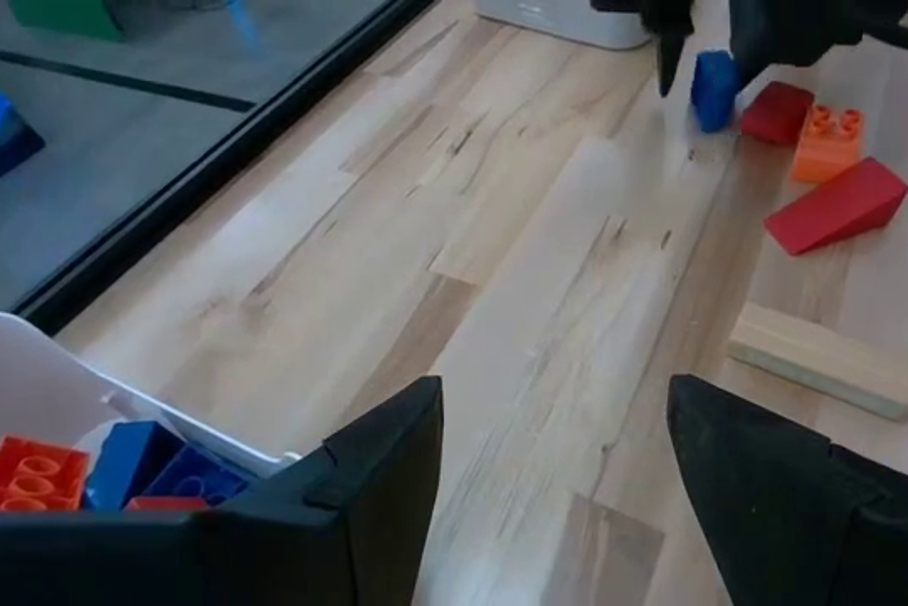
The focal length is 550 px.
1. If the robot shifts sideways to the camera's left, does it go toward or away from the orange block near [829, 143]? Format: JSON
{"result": "away from"}
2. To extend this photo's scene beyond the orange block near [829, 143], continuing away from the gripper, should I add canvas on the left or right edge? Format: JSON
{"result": "right"}
